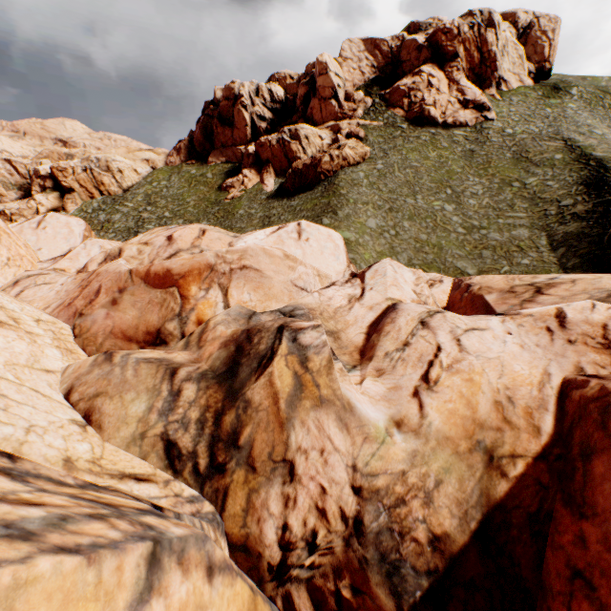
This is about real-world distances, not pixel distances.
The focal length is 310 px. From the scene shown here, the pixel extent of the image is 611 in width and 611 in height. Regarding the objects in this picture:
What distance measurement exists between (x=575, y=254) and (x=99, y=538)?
32664 mm

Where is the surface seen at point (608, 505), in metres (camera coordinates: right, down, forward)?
(4.40, 2.90, 4.43)

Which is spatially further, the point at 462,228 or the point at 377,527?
the point at 462,228

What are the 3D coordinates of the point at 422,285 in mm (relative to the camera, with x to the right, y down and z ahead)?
(4582, -767, 11969)

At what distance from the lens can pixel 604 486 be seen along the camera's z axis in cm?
461

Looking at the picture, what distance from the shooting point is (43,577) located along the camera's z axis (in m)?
1.57

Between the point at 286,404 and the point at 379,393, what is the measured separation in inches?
91.8

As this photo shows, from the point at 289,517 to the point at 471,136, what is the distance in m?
51.1

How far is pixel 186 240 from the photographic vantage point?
13477 millimetres

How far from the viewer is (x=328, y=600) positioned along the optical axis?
212 inches

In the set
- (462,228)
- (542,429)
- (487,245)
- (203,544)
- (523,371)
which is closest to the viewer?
(203,544)

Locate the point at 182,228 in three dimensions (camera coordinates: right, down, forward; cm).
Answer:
(-584, -366, 1455)

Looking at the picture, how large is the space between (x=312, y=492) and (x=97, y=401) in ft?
16.2

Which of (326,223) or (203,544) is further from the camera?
(326,223)

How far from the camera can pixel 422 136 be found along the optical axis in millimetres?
42219

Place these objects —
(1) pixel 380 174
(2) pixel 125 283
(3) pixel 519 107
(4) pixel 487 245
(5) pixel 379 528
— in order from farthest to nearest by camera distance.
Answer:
(3) pixel 519 107
(1) pixel 380 174
(4) pixel 487 245
(2) pixel 125 283
(5) pixel 379 528

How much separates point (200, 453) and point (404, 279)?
30.6 feet

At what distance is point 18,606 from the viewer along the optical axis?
4.71ft

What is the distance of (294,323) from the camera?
24.5 feet

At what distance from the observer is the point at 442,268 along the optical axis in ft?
89.5

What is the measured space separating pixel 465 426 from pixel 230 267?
7.57 meters

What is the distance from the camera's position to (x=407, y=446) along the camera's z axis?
6.28 metres

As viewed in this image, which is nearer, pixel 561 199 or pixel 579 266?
pixel 579 266
